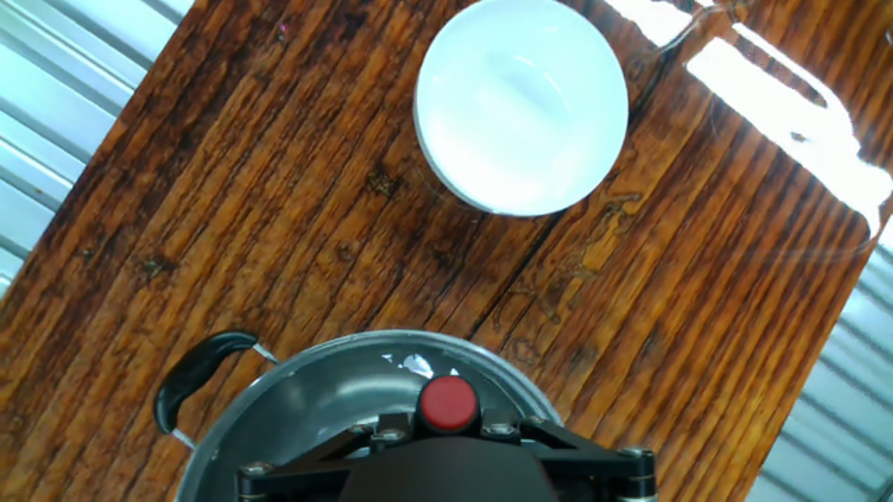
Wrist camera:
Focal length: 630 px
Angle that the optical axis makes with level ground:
79 degrees
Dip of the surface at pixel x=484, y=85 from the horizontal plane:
7 degrees
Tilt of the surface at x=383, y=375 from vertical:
57 degrees
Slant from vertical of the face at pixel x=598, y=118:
19 degrees
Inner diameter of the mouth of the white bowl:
148 mm
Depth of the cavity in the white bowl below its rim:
60 mm
